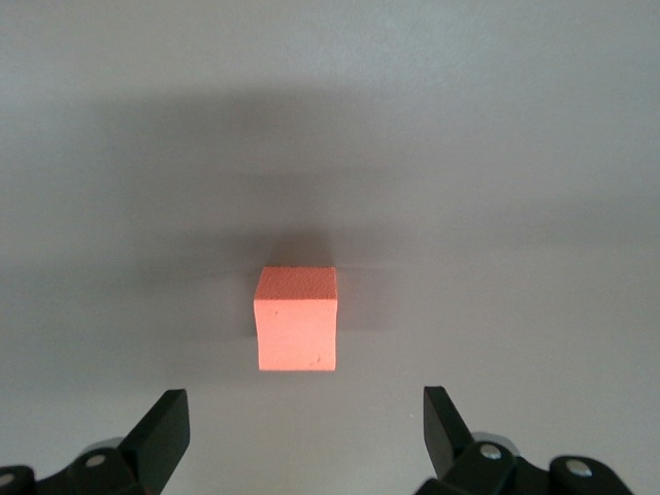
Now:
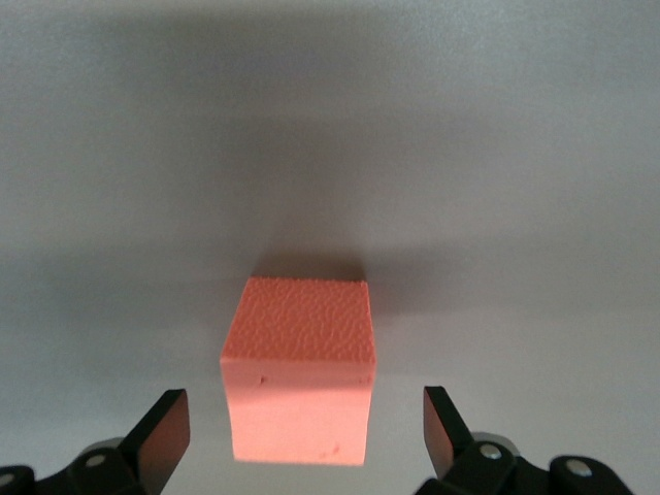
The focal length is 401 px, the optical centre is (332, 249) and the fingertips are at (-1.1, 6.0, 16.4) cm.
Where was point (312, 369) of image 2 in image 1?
[303, 305]
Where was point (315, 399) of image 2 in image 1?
[305, 323]
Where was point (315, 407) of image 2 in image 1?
[305, 329]
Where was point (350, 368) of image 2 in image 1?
[323, 303]
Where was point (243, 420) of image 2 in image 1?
[265, 339]
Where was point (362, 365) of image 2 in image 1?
[329, 301]
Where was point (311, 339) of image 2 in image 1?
[302, 292]
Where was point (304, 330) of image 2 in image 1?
[298, 288]
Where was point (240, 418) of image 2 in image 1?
[264, 338]
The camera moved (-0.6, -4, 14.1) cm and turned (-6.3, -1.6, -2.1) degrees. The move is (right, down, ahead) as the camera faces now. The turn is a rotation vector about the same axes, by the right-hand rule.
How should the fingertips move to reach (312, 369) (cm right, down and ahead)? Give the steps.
Match in image 1: (303, 305)
Lens distortion: small
With the camera's turn undone = (303, 305) rotated by (6.3, 1.6, 2.1) degrees = (313, 260)
Shift in y = 260 − 369 = -109 px
Pixels from centre = 260 − 249 = 11 px
Depth = (focal length × move down − pixels from centre × move ahead) / shift = (401 × (-4) − 11 × 14.1) / (-109) = (-1604 − 155.1) / (-109) = -1759.1 / (-109) = 16.1 cm
Right of the camera = (x − centre x) × depth / focal length = (312 − 332) × 16.1 / 401 = -0.8 cm
Down from the camera = (y − centre y) × depth / focal length = (369 − 249) × 16.1 / 401 = 4.8 cm
From the fingertips = (right, down, depth) − fingertips = (-0.8, 4.8, 16.1) − (-1.1, 6.0, 16.4) = (0.3, -1.2, -0.3) cm
Would the fingertips close on that exact spot? maybe
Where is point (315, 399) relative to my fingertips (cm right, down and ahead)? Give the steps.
Match in image 1: (305, 323)
Lens distortion: small
With the camera's turn undone = (305, 323) rotated by (6.3, 1.6, 2.1) degrees = (315, 277)
Shift in y = 277 − 399 = -122 px
Pixels from centre = 277 − 249 = 28 px
Depth = (focal length × move down − pixels from centre × move ahead) / shift = (401 × (-4) − 28 × 14.1) / (-122) = (-1604 − 394.8) / (-122) = -1998.8 / (-122) = 16.4 cm
Right of the camera = (x − centre x) × depth / focal length = (315 − 332) × 16.4 / 401 = -0.7 cm
Down from the camera = (y − centre y) × depth / focal length = (399 − 249) × 16.4 / 401 = 6.1 cm
From the fingertips = (right, down, depth) − fingertips = (-0.7, 6.1, 16.4) − (-1.1, 6.0, 16.4) = (0.4, 0.1, 0.0) cm
Would the fingertips close on that exact spot? yes
